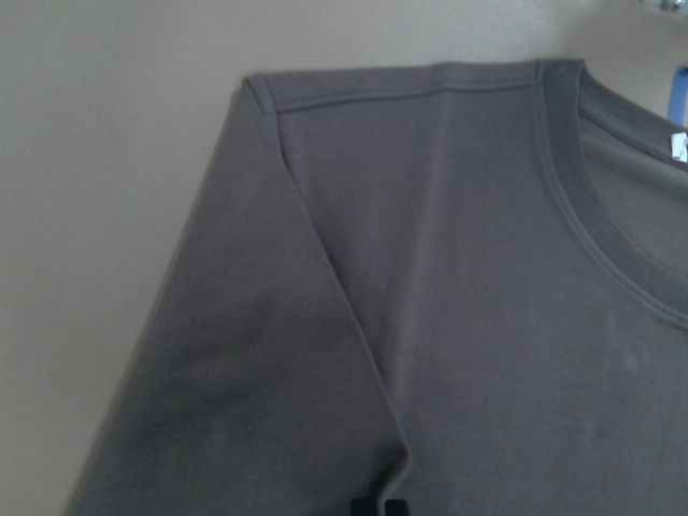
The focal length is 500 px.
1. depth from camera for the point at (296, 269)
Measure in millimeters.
196 mm from the camera.
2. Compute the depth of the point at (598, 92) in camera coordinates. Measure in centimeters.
Close to 24.7 cm.
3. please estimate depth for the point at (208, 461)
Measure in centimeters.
Depth: 17.5 cm.
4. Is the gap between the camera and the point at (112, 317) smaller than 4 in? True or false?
false
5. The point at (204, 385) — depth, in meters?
Its depth is about 0.180 m.
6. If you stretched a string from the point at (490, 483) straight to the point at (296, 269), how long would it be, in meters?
About 0.113 m apart.
